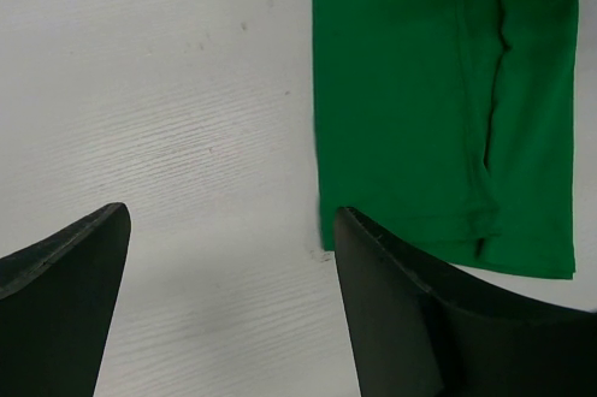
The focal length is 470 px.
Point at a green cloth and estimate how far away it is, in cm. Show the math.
Pixel: (443, 60)
Endpoints: (314, 71), (572, 71)
Span in the image = 572 - 314 = 258 px
Physical span: about 21.9 cm
Distance from the camera = focal length * physical span / span in the image = 470 * 21.9 / 258 = 39.9 cm
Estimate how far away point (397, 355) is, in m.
0.089
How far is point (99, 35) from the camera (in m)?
0.356
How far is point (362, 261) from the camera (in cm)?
11.5
